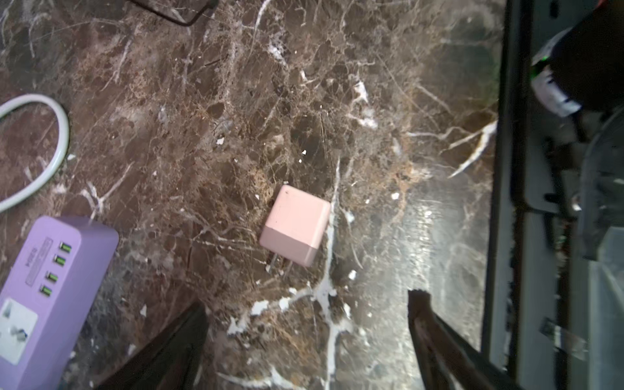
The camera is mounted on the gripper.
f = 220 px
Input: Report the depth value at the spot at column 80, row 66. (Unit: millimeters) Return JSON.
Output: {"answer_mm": 239}
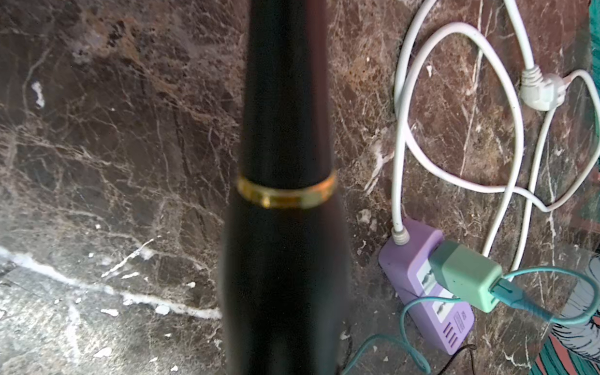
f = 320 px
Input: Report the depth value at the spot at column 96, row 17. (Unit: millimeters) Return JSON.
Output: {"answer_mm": 140}
